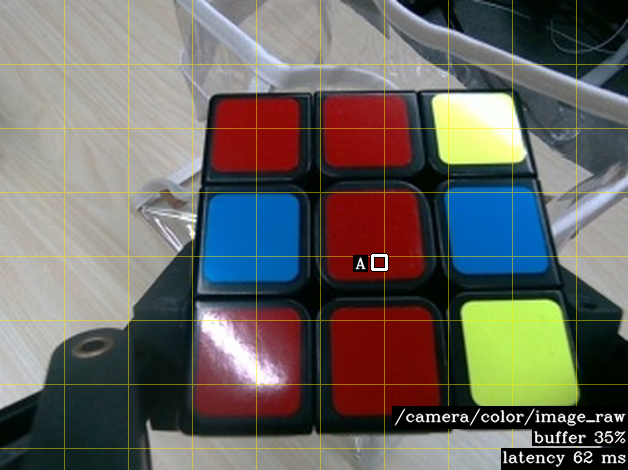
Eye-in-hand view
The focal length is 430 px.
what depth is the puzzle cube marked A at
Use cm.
5.9
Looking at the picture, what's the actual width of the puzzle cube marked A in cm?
5.0
